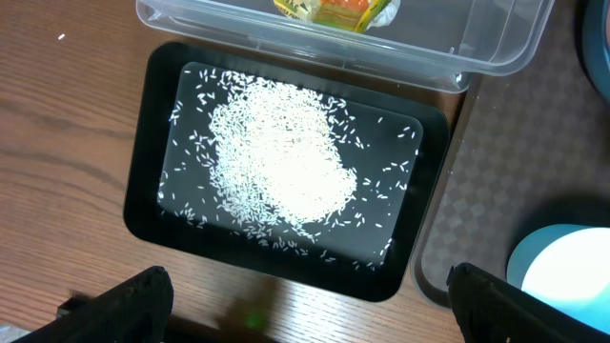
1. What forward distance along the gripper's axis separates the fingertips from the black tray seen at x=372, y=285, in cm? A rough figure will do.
16 cm
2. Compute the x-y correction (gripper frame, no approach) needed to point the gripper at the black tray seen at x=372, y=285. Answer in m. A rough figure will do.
0.07 m right / 0.17 m down
